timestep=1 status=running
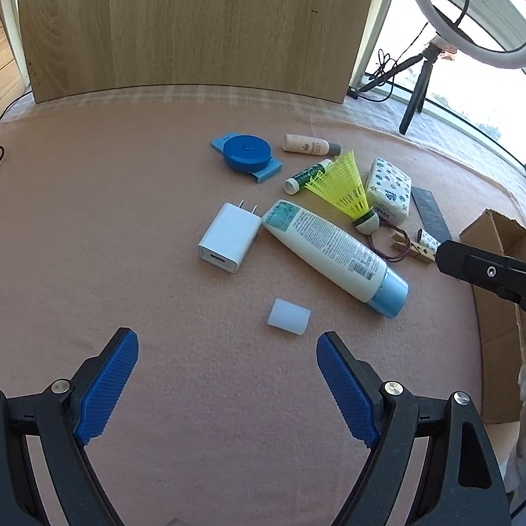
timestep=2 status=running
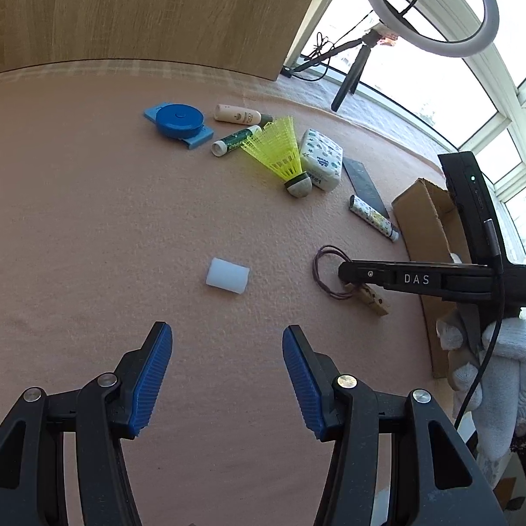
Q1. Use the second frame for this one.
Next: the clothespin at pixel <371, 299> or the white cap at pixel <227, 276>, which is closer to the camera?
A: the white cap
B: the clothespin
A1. A

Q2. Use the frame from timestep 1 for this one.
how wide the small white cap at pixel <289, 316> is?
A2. 2.1 cm

